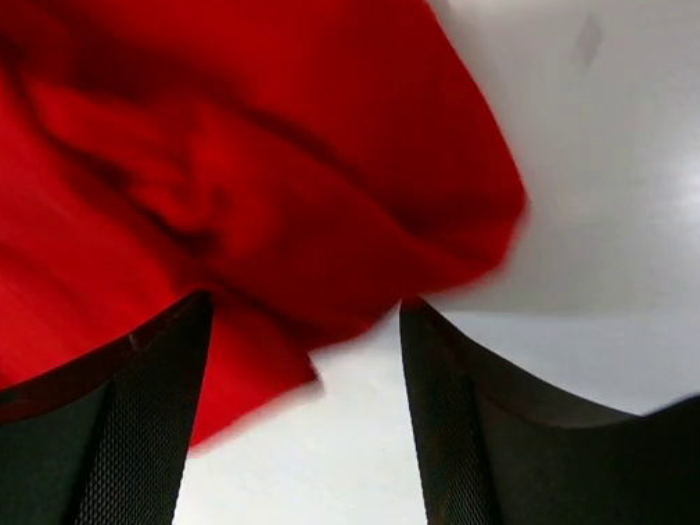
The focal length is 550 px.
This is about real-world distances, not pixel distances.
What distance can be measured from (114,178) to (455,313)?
0.315 ft

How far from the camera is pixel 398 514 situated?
0.20 m

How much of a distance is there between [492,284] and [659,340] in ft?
0.14

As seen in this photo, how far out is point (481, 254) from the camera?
0.13 m

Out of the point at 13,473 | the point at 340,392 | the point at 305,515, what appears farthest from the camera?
the point at 305,515

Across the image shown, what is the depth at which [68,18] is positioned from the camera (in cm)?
12.3

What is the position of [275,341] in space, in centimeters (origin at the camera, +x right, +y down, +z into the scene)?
(-2.0, 2.1, 14.9)

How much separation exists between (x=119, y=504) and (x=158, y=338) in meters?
0.03

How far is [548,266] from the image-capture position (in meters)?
0.13

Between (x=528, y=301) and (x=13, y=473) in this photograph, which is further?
(x=528, y=301)

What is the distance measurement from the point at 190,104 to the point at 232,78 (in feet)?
0.04

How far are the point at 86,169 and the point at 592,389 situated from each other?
144mm

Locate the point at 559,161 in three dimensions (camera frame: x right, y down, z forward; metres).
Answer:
(0.045, -0.022, 0.119)

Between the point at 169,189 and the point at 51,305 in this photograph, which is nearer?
the point at 169,189

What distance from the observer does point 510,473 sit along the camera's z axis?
0.06 metres

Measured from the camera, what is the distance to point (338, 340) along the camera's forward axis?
0.15 metres

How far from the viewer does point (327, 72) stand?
117mm

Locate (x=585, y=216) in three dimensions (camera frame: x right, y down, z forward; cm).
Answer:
(5.3, -1.0, 12.4)

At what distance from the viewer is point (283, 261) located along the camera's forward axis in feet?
0.45

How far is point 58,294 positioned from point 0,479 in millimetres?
113

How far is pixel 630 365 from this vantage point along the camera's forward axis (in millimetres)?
141

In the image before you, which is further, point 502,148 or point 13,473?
point 502,148

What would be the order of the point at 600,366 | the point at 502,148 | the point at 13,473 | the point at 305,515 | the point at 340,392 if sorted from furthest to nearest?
1. the point at 305,515
2. the point at 340,392
3. the point at 600,366
4. the point at 502,148
5. the point at 13,473
